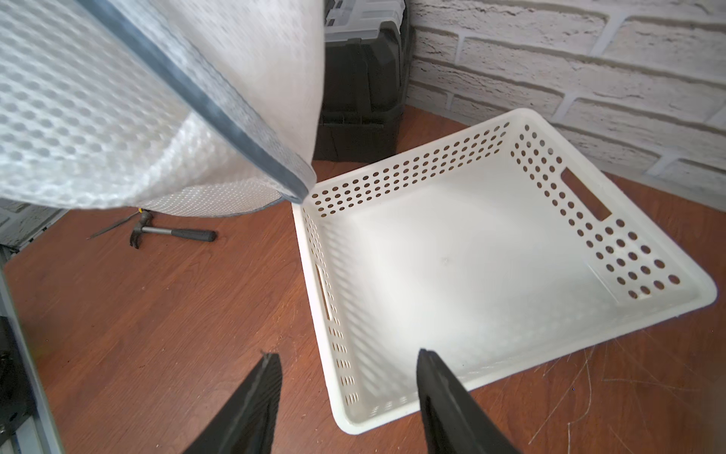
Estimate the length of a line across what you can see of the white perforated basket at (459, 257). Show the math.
Real size ≈ 34.2 cm
Edge pixels: (312, 317), (629, 200)
Size in pixels = √((629 − 312)² + (317 − 200)²) = 338 px
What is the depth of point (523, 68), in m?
0.38
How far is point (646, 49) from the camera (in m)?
0.29
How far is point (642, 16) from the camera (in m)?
0.27
